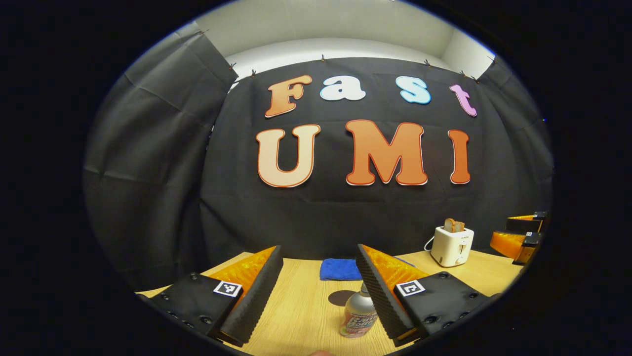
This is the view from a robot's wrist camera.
Operator: Am I right that the spot at (x=434, y=158) is closer to the camera than the spot at (x=420, y=277), or not? Reply YES or NO.
Robot: NO
Operator: I'd like to know how much farther the spot at (x=256, y=88) is than the spot at (x=400, y=80) from where the camera is. [m]
Robot: 0.196
Operator: Please report the distance between the lens and the spot at (x=397, y=154). [m]
Robot: 0.574
Operator: How far away from the viewer does the spot at (x=429, y=151) sit? [m]
Robot: 0.566
